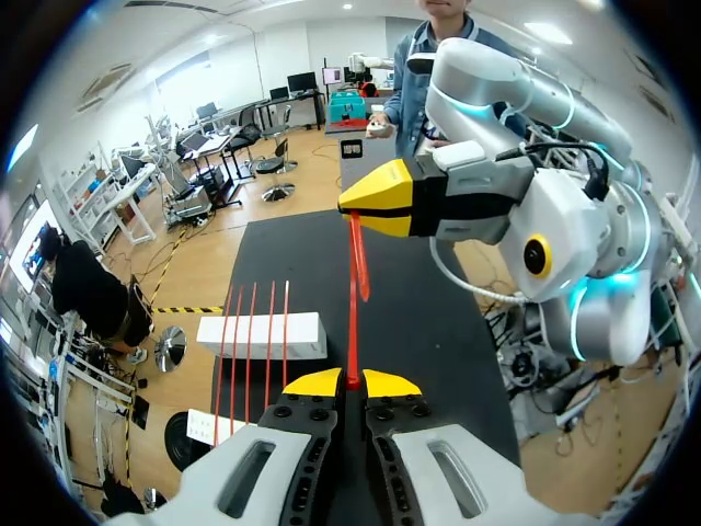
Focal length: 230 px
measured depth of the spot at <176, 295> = 5.1 ft.
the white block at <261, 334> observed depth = 1.4 ft.
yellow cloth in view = No.
